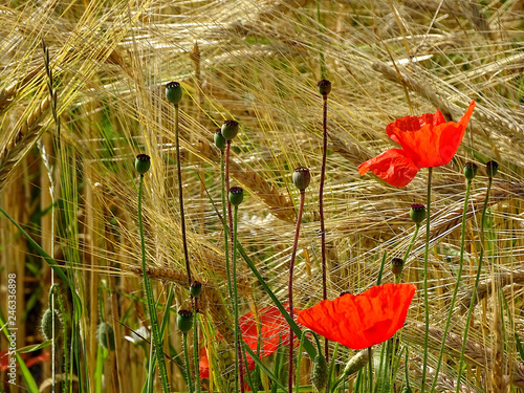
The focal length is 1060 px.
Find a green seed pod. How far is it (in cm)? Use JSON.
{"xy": [49, 324], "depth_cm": 61.6}
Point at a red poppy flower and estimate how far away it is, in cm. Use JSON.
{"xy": [417, 146], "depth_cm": 53.4}
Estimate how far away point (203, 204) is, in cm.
79.4
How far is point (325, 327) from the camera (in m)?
0.476
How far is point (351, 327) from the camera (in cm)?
47.7
